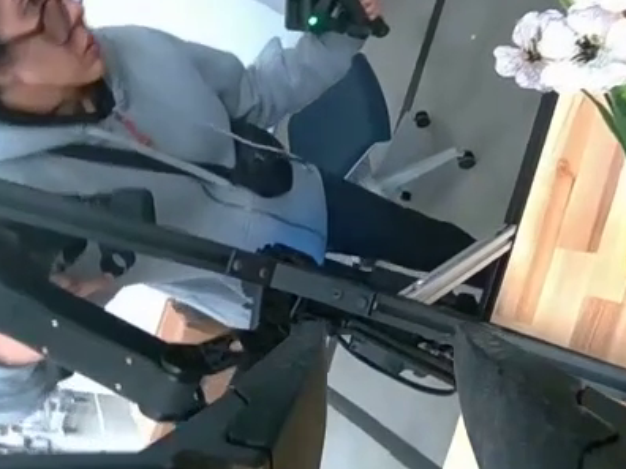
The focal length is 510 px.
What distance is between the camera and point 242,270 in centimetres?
36.5

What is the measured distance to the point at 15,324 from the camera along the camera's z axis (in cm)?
38.7

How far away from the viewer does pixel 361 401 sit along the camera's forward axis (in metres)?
1.981

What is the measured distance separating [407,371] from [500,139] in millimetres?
1292

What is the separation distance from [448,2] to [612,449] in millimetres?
2438

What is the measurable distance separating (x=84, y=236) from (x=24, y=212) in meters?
0.035

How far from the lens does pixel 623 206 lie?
42.6 centimetres

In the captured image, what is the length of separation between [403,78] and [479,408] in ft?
7.813

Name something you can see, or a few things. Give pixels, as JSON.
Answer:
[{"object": "person", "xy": [105, 111]}]

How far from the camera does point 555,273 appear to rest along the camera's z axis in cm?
46.5

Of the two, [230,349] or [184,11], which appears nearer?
[230,349]

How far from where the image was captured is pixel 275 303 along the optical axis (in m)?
0.438

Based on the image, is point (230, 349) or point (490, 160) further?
point (490, 160)

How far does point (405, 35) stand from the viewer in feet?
7.903

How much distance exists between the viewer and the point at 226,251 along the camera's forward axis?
36.3 centimetres

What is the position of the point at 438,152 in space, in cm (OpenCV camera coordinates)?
(48.5, -31.5, 194.2)

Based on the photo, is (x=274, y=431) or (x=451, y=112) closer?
(x=274, y=431)

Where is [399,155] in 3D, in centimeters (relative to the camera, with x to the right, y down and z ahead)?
(37.1, -33.5, 216.7)
